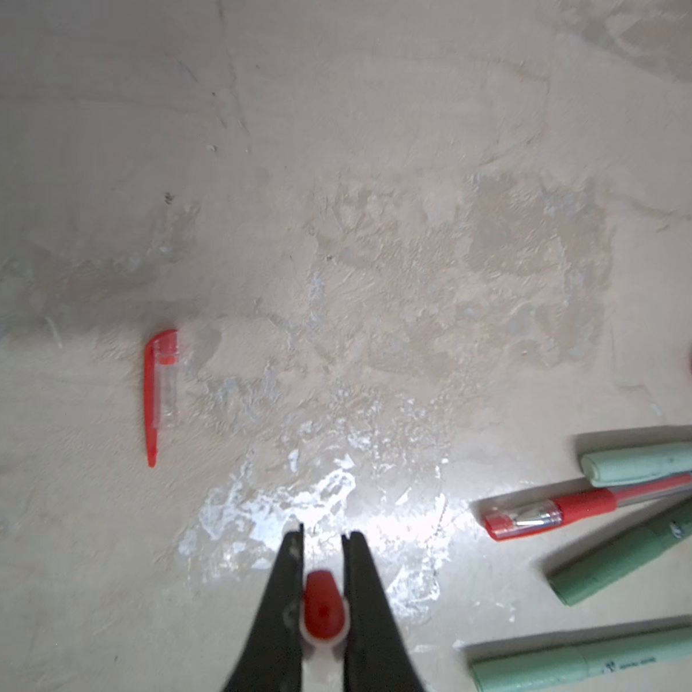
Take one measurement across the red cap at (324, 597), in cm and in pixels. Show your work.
True size ≈ 1.3 cm
Endpoints: (324, 570), (324, 639)
Apparent size = 639 − 570 = 69 px
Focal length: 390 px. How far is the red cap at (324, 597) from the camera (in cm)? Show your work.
Distance from the camera = focal length × true size / apparent size = 390 × 1.3 / 69 = 7.3 cm
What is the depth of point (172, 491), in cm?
16.2
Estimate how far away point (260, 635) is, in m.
0.063
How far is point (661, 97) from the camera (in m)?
0.178
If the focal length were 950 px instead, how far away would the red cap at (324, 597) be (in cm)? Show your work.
Distance from the camera = focal length × true size / apparent size = 950 × 1.3 / 69 = 17.9 cm
